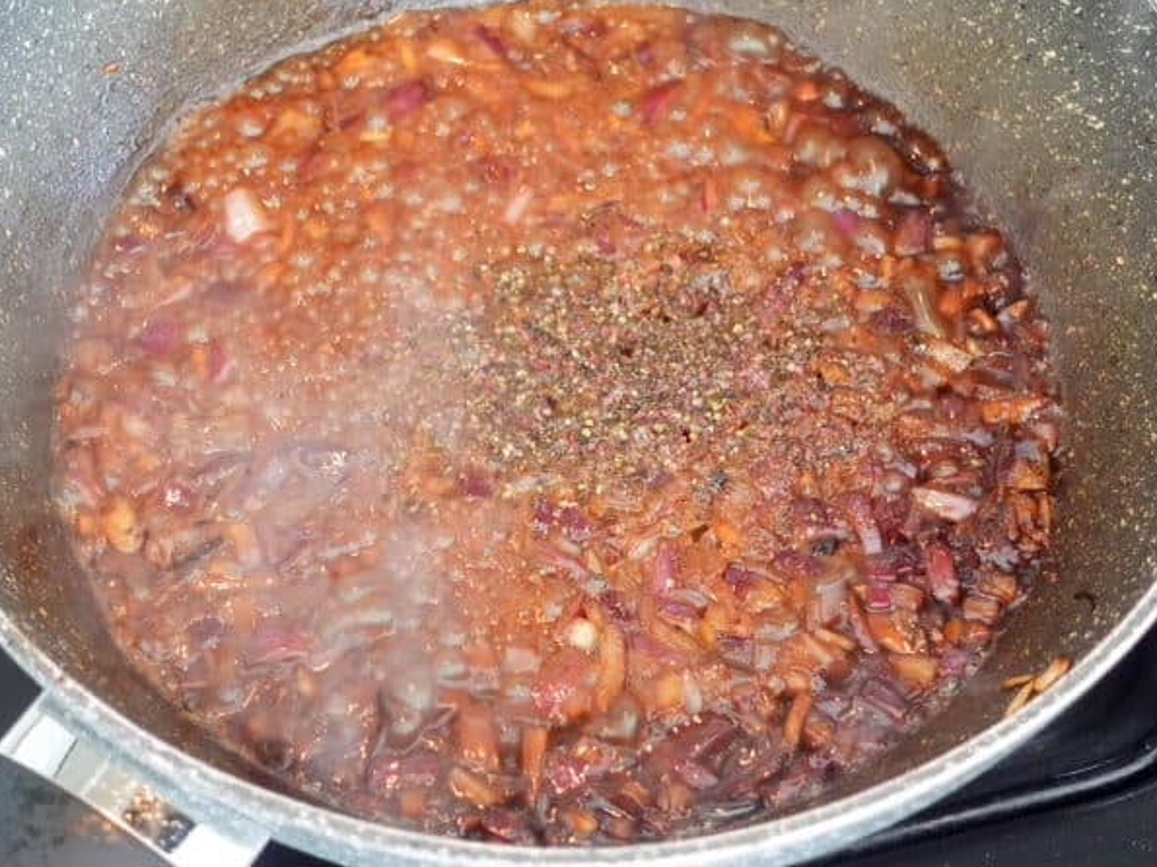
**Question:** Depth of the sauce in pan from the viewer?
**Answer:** 45.2 cm

